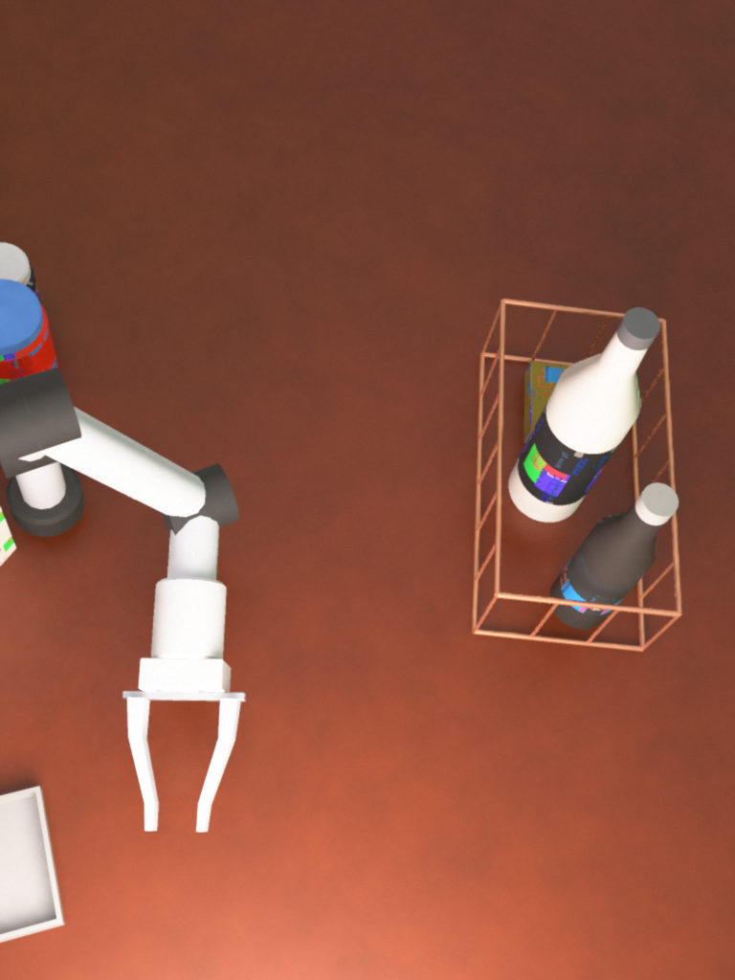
Which is further off, the spot at pixel x=200, y=116 or the spot at pixel x=558, y=614?
A: the spot at pixel x=558, y=614
B: the spot at pixel x=200, y=116
B: the spot at pixel x=200, y=116
Which is further off, the spot at pixel x=651, y=238 or the bottle near x=613, y=557?
A: the spot at pixel x=651, y=238
B: the bottle near x=613, y=557
A: the spot at pixel x=651, y=238
I'd like the distance from the camera to the spot at pixel x=371, y=637.
A: 236.4 cm
B: 507.5 cm
C: 110.1 cm
D: 1089.6 cm
C: 110.1 cm
What is the distance between the bottle near x=613, y=557 and the spot at pixel x=24, y=371, measured point to point?
A: 55.0 cm
B: 27.6 cm
A: 55.0 cm
What is the distance between the camera and the spot at pixel x=24, y=371?
A: 105.6 cm
B: 53.6 cm
A: 105.6 cm
Please estimate how far the spot at pixel x=651, y=238 lies from the spot at pixel x=558, y=614.
A: 25.0 cm
B: 49.1 cm
B: 49.1 cm
What's the depth to the spot at pixel x=573, y=660?
A: 111.5 cm
B: 283.6 cm
C: 69.9 cm
D: 177.8 cm
A: 111.5 cm
how far away is the spot at pixel x=573, y=660 from the spot at pixel x=401, y=917
A: 28.8 cm
B: 6.4 cm
C: 13.6 cm
D: 61.2 cm
A: 28.8 cm
